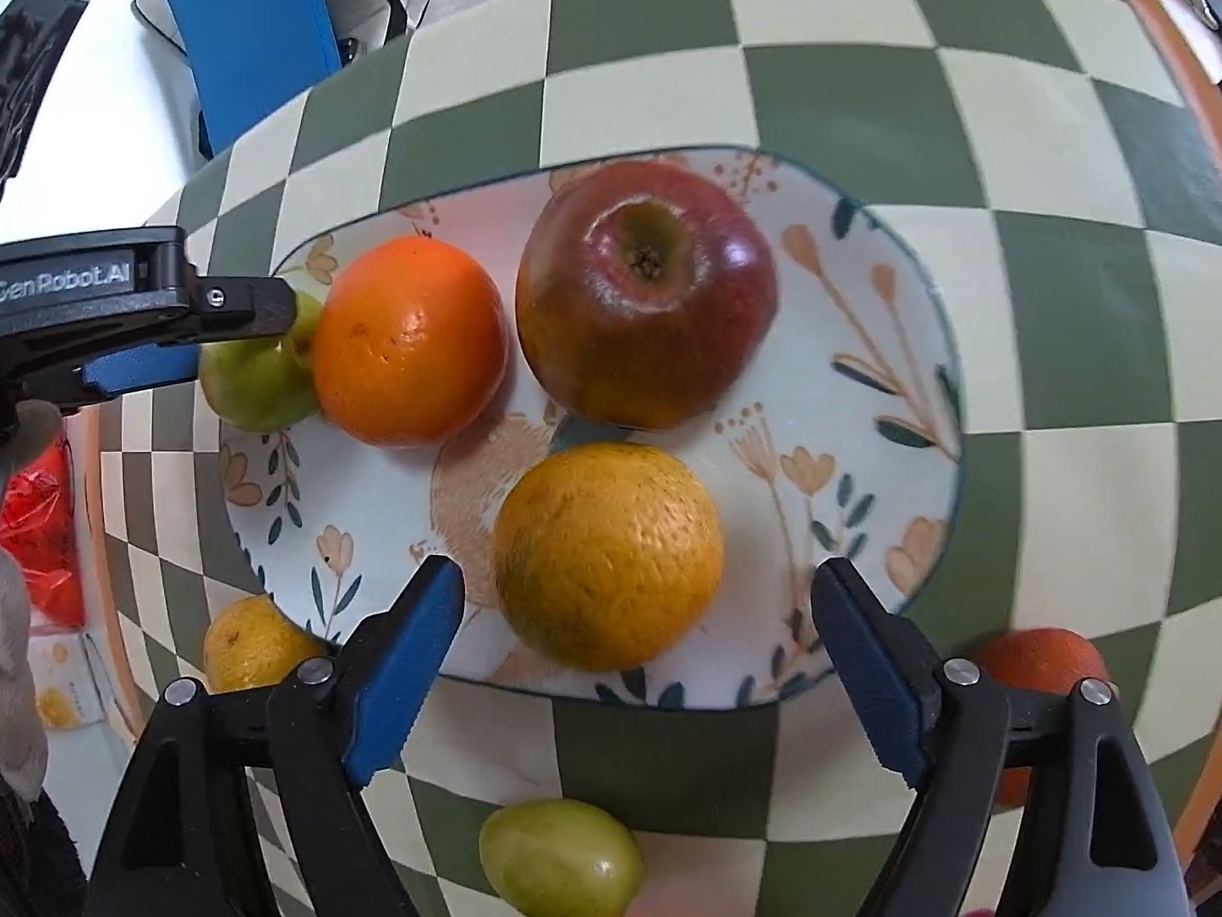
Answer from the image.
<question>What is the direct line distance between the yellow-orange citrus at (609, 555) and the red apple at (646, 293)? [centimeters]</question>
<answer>5.2 cm</answer>
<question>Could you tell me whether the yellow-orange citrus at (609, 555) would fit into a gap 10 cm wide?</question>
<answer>yes</answer>
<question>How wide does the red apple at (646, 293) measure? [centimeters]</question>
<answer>5.5 cm</answer>
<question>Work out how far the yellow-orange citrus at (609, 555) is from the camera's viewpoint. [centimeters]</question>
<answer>10.3 cm</answer>
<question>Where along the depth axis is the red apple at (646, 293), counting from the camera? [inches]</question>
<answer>3.9 in</answer>
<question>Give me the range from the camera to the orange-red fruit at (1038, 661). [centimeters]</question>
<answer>9.9 cm</answer>
